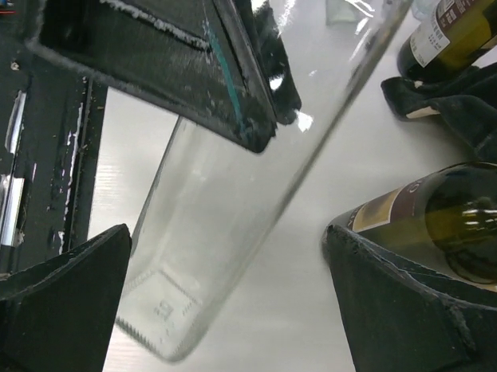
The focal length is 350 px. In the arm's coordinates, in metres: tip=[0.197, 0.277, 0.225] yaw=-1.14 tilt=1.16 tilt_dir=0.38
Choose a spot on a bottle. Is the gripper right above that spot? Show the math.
Bottle: pixel (466, 25)
Where the gripper would land: (203, 263)
Gap right in the image ≈ 0.251 m
Gap up in the image ≈ 0.228 m
Image right, in the arm's axes = (cos(yaw), sin(yaw)) = (cos(-1.14), sin(-1.14)) = (0.418, -0.909)
Image up, in the arm's axes = (-sin(yaw), cos(yaw)) = (0.909, 0.418)
Move = gap right * image right + gap up * image up = 0.251 * (0.418, -0.909) + 0.228 * (0.909, 0.418) = (0.312, -0.133) m
Goal = tip + move = (0.197, 0.277) + (0.312, -0.133) = (0.509, 0.144) m
Length of the move = sqrt(0.312^2 + (-0.133)^2) = 0.339 m
Lined up (within 0.02 m)? 0.339 >= 0.02, so no
